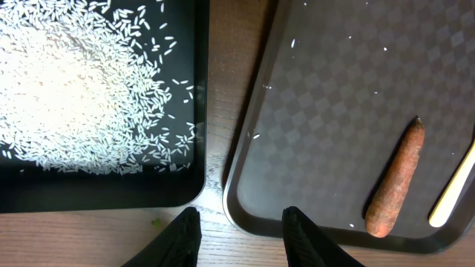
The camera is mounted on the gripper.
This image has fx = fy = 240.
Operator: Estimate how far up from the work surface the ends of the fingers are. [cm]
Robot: 12.8
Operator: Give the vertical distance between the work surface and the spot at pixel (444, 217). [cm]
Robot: 1.6
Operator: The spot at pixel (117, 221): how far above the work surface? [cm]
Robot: 0.0
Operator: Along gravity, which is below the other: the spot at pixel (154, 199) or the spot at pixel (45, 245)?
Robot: spot at pixel (45, 245)
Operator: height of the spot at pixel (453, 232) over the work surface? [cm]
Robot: 1.8
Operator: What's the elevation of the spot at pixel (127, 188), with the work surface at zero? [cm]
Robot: 1.6
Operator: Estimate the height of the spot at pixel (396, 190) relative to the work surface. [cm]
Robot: 2.7
